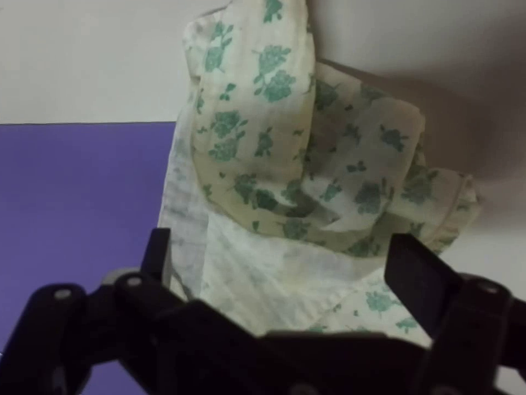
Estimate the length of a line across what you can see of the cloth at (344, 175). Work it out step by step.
Physical size ≈ 16.4 cm
Endpoints: (170, 152), (475, 193)
Size in the image = sqrt((475 - 170)^2 + (193 - 152)^2) = 308 px
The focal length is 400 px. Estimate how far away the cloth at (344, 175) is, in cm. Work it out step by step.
Depth = focal length * physical size / size in the image = 400 * 16.4 / 308 = 21.3 cm
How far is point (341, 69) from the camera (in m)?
0.211
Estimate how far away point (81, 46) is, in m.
0.228
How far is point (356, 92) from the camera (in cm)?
20.2
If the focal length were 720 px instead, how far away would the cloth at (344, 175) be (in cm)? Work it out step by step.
Depth = focal length * physical size / size in the image = 720 * 16.4 / 308 = 38.3 cm
